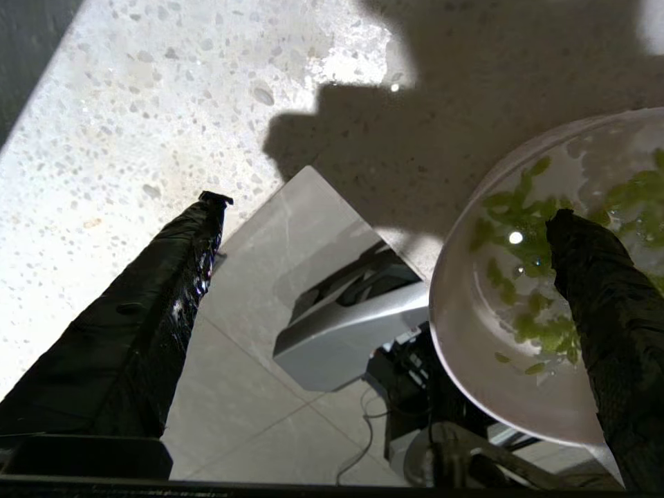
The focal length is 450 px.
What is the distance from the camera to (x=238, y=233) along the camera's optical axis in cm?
20.3

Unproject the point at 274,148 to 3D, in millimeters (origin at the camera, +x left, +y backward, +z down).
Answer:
(23, -181, -40)

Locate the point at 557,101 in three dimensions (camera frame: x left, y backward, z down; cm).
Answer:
(-7.7, -15.5, -5.1)

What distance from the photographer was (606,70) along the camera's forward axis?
0.147 metres

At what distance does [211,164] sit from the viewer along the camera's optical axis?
0.189 m

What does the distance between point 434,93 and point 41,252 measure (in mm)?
201

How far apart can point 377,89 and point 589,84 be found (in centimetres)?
7.1

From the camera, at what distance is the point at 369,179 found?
0.181 metres

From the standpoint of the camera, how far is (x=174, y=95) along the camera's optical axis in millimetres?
178

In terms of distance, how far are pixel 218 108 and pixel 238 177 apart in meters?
0.028

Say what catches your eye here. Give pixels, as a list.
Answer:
- bowl [472,332]

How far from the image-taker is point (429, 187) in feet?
0.583

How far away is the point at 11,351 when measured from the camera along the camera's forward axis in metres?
0.269

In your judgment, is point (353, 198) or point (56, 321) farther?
point (56, 321)

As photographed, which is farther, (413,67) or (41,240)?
(41,240)

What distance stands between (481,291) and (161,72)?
0.482 ft

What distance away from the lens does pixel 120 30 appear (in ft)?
0.557
